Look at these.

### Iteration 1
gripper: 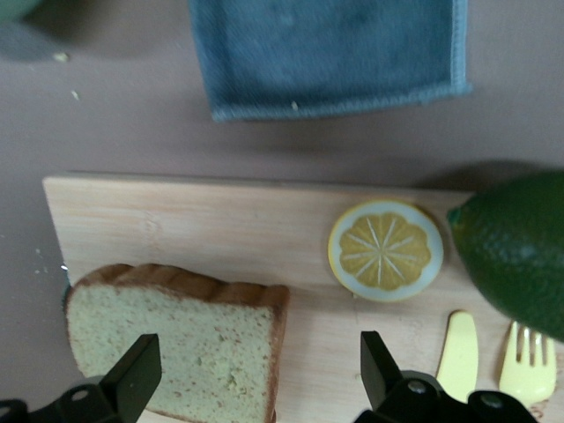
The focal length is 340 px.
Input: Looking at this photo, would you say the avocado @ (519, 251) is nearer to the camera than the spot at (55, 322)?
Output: Yes.

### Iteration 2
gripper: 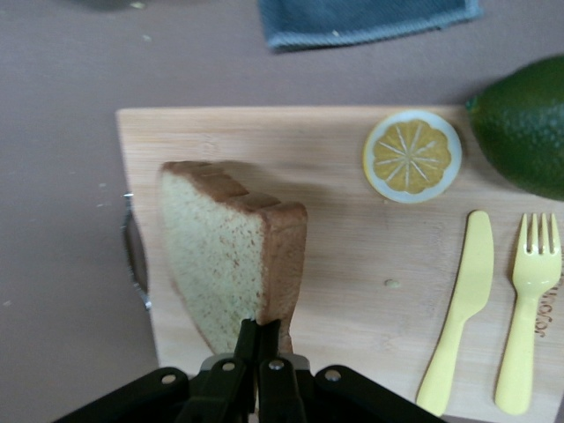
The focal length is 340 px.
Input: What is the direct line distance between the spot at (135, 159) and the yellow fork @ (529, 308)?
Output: 29.5 centimeters.
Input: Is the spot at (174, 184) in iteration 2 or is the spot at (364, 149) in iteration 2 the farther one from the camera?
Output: The spot at (364, 149) in iteration 2.
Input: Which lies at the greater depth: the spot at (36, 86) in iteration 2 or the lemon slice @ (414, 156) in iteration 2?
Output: The spot at (36, 86) in iteration 2.

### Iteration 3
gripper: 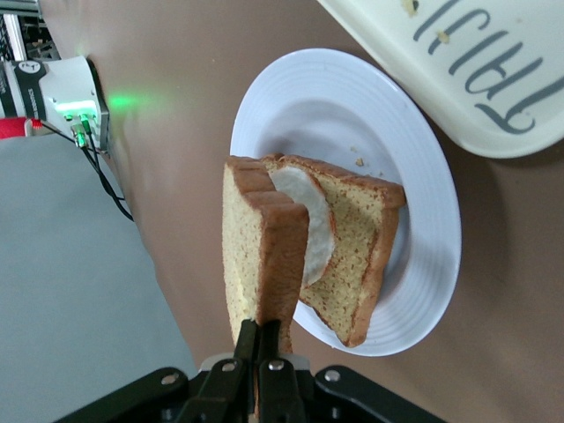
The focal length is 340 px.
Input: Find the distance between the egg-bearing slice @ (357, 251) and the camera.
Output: 21.5 centimeters.
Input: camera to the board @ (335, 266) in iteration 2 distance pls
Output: 24.9 centimeters.
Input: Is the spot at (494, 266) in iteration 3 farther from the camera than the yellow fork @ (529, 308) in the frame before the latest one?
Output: No.
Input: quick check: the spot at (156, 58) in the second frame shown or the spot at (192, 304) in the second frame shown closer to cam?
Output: The spot at (192, 304) in the second frame shown.
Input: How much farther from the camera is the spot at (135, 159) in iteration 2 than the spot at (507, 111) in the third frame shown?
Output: 8.8 centimeters.
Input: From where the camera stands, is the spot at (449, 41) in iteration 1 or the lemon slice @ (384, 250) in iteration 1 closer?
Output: The spot at (449, 41) in iteration 1.
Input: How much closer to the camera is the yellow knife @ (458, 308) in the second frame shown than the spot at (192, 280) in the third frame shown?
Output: 37.6 centimeters.
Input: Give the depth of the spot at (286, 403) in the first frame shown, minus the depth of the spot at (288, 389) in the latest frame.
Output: 13.7 centimeters.
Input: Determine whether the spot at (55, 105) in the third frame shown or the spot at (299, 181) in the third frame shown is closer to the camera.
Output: The spot at (299, 181) in the third frame shown.
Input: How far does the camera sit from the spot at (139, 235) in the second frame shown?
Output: 28.6 centimeters.
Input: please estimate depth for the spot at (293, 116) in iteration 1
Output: 17.2 centimeters.
